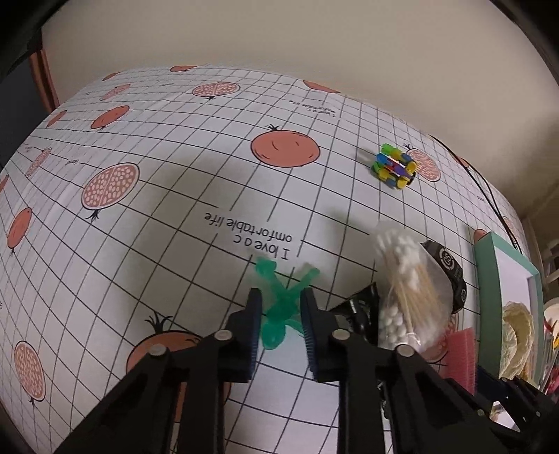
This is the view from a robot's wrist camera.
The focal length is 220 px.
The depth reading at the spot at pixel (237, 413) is 0.095 meters.
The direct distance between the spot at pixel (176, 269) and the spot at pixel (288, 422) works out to 0.123 meters.
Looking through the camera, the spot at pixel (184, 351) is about 0.070 meters away.
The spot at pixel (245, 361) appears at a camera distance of 0.069 meters.
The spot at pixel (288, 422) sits 0.095 meters from the camera.
